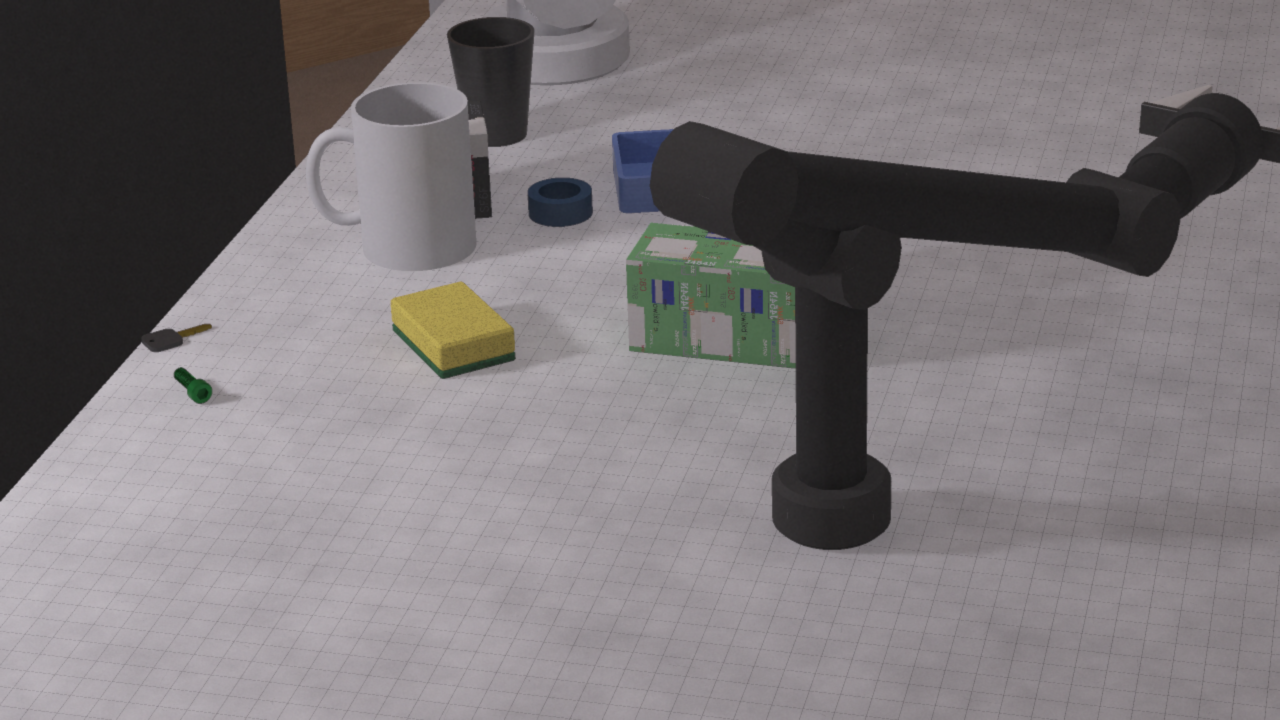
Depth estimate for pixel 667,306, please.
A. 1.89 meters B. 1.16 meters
A
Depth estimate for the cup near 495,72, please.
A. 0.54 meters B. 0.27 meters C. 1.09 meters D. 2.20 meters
D
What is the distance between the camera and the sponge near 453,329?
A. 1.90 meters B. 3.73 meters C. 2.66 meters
A
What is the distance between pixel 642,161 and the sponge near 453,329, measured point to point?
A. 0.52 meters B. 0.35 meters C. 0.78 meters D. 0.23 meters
B
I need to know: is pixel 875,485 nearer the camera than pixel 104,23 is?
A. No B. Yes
B
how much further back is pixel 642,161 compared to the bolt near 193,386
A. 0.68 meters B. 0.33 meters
B
